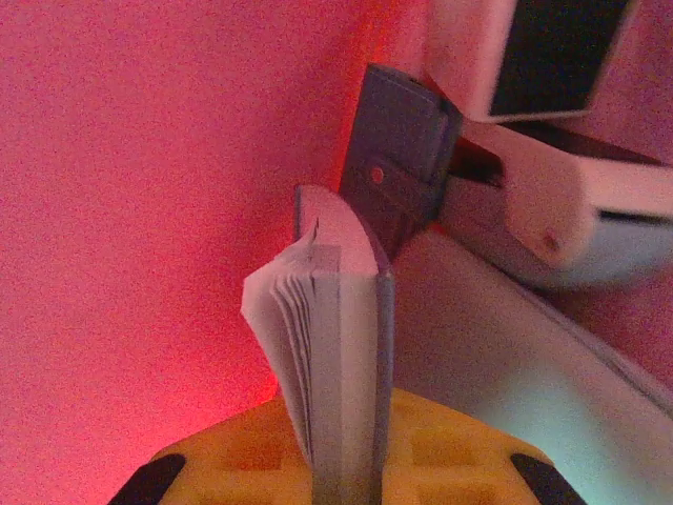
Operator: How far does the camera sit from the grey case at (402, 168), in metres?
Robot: 0.223 metres or so.
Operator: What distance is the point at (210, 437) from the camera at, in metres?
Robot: Depth: 0.070 metres.
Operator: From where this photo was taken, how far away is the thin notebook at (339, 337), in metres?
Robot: Approximately 0.061 metres.
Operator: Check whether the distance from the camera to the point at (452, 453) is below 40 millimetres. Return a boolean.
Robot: false
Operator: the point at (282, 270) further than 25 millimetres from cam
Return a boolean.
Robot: true
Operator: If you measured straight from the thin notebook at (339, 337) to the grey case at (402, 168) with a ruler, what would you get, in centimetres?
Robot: approx 17.5 centimetres
